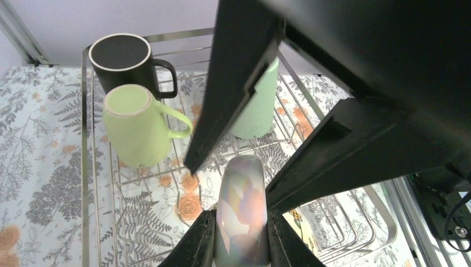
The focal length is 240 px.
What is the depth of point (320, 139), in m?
0.12
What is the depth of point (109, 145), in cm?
40.5
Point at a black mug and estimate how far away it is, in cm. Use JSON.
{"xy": [125, 63], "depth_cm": 32.5}
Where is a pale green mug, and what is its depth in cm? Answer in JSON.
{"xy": [141, 136], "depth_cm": 33.0}
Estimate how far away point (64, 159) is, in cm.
38.6
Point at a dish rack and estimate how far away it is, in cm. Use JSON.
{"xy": [340, 250], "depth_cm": 34.0}
